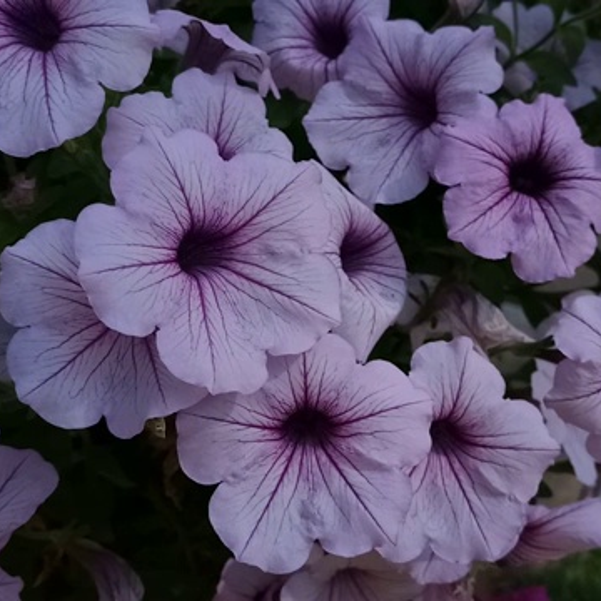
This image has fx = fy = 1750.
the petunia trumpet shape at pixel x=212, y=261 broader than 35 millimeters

Yes

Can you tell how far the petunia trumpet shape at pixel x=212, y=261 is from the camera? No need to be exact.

~462 millimeters

